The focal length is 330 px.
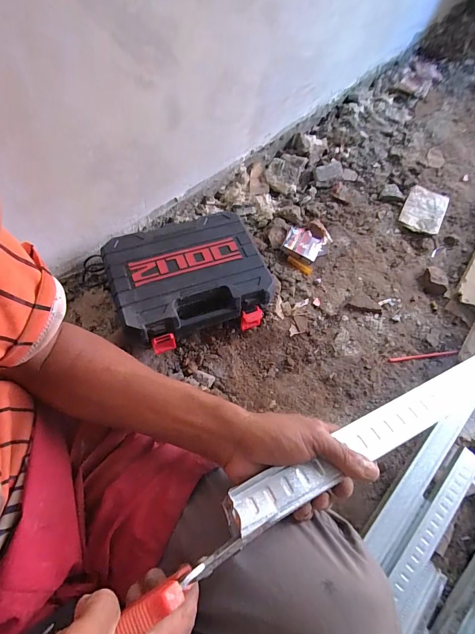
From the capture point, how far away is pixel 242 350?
2.248 feet

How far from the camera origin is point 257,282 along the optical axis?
24.21 inches

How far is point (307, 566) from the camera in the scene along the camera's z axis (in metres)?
0.246

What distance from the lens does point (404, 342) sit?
72.5 centimetres

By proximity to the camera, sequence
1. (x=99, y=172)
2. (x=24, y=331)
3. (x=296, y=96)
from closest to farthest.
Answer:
(x=24, y=331) < (x=99, y=172) < (x=296, y=96)

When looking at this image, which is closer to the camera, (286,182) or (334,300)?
(334,300)

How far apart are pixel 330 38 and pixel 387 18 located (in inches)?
11.15

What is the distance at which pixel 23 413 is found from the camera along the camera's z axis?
1.014ft

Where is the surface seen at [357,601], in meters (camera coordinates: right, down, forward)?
(0.086, 0.205, 0.233)

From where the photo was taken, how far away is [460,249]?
0.834m

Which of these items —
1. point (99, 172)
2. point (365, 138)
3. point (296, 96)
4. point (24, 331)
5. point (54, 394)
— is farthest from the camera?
point (365, 138)

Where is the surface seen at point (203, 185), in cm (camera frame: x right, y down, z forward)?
(-8.6, -32.6, 81.2)

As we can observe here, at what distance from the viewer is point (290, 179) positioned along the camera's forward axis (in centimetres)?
88.6

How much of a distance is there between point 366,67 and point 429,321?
79.3 centimetres

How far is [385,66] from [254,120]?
25.17 inches

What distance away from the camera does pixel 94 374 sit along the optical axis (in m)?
0.298

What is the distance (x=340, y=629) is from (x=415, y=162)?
3.526ft

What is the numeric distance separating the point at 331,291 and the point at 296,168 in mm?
368

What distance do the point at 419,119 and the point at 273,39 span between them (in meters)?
0.639

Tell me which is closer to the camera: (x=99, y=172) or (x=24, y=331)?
(x=24, y=331)

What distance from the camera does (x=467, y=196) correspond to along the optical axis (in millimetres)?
913

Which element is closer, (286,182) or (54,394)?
(54,394)

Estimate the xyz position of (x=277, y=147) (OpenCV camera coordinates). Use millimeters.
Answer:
(111, -478, 937)
